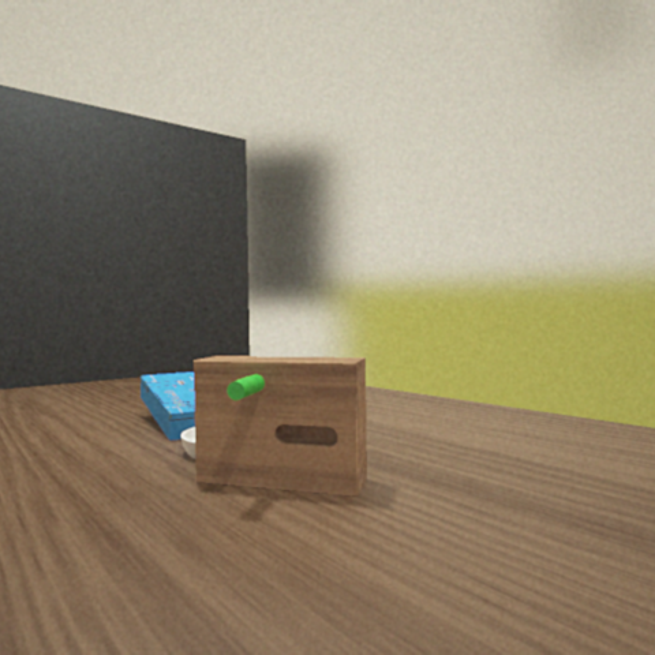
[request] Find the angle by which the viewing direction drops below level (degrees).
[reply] 2
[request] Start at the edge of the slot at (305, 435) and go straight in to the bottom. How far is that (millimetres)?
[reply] 16
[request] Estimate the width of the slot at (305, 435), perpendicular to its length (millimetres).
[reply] 13
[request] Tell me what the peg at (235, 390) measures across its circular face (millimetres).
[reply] 11
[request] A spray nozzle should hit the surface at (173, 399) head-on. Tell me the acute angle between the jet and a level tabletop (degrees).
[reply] 81
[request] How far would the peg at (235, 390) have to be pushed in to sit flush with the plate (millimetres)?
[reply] 32
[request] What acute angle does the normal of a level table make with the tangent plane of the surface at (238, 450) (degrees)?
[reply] 0
